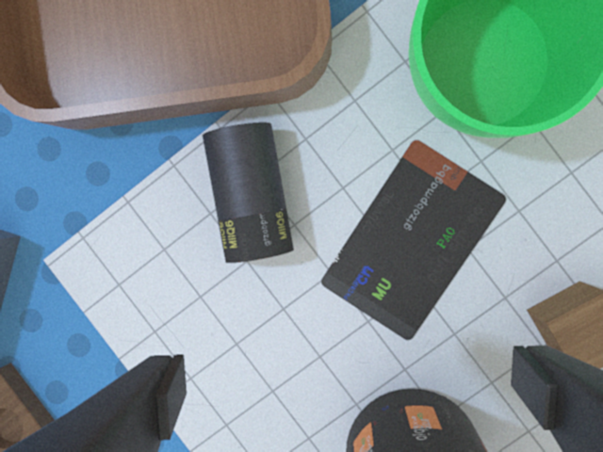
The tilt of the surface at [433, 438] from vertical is 0°.
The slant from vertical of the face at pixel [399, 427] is 0°.
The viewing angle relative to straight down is 6°.
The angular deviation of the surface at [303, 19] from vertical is 90°.
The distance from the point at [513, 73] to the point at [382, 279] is 0.114 m.
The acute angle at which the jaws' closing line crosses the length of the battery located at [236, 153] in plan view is 81°.
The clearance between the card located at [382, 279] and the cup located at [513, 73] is 0.014 m.
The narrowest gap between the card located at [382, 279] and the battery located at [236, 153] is 0.022 m.
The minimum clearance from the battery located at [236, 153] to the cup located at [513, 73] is 0.067 m.
